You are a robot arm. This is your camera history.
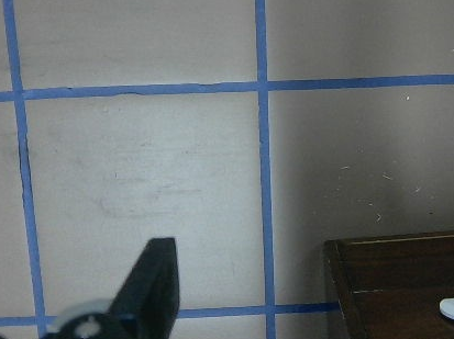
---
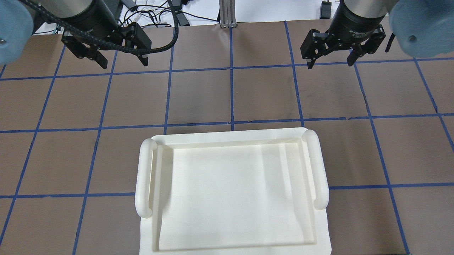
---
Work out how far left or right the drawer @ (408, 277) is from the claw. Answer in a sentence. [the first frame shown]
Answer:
In the left-right direction, the drawer @ (408, 277) is displaced from the claw by 83 millimeters right.
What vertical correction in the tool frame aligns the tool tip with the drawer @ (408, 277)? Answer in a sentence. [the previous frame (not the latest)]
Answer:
Measured in the wrist cam image, the drawer @ (408, 277)'s vertical distance from the end effector's aim line is 162 millimeters down.
